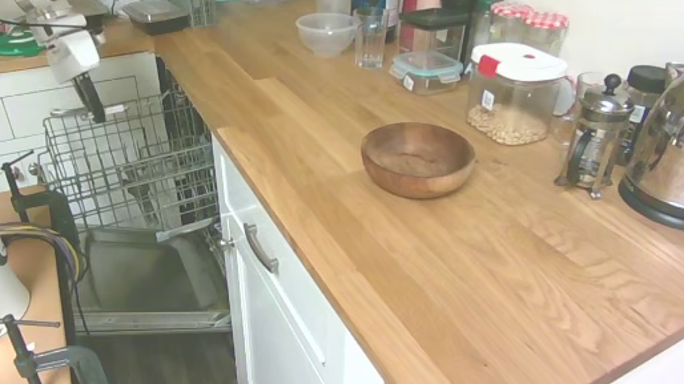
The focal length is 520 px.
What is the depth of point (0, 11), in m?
0.885
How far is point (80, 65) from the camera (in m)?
0.957
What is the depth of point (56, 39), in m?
0.961
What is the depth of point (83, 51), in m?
0.955
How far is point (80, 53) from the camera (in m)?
0.952
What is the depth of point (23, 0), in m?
0.891
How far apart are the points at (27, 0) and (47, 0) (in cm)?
3.2
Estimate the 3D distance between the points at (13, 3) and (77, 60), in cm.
13.5
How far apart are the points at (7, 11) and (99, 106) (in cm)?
24.0
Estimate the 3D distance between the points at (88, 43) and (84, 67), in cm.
4.6
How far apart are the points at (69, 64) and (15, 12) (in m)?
0.132
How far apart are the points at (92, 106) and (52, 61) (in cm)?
14.4
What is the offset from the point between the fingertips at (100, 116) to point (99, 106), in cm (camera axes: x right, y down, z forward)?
0.2, -1.8, -1.2
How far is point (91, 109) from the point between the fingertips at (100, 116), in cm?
2.3
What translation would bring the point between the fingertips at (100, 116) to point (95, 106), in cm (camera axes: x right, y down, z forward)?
-0.4, -1.8, -1.8
